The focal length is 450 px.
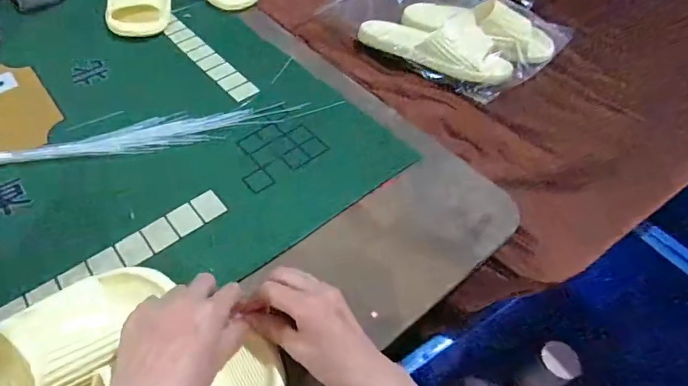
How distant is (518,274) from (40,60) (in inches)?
29.92

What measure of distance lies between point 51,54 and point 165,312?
1.932ft

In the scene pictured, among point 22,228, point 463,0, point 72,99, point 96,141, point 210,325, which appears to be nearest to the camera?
point 210,325

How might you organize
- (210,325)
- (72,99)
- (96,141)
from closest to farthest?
(210,325) → (96,141) → (72,99)

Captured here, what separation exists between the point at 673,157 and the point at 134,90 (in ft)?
2.51

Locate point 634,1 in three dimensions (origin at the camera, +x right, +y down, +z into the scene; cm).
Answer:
(48.8, -32.5, 78.7)

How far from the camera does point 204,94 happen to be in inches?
25.07

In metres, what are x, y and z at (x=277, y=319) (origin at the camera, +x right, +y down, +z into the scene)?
(-0.058, 0.108, 0.386)

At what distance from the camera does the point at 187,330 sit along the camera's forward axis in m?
0.32

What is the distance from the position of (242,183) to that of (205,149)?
0.07 m

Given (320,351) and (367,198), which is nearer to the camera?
(320,351)

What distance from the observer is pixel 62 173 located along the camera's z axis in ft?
1.73

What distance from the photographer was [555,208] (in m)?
0.88

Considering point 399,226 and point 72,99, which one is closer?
point 399,226

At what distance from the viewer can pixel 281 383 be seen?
1.288ft

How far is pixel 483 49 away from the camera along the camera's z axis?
70.2 cm

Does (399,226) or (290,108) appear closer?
(399,226)

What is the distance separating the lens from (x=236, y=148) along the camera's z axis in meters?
0.57

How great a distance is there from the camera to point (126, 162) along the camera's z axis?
54.1cm

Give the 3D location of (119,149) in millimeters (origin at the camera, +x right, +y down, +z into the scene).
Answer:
(-289, -55, 552)

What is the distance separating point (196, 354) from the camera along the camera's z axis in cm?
31.8

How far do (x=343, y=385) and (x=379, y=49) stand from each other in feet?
1.75

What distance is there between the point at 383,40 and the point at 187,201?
1.339ft
